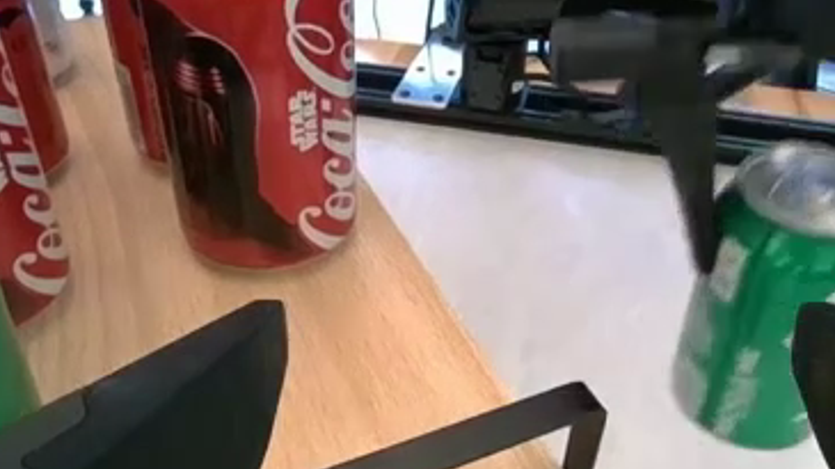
What's the approach-axis offset to the green canned beverage from the fingertips?
Approximately 5.9 inches
Give the lateral move that would center the gripper on the green canned beverage.
4.5 inches right
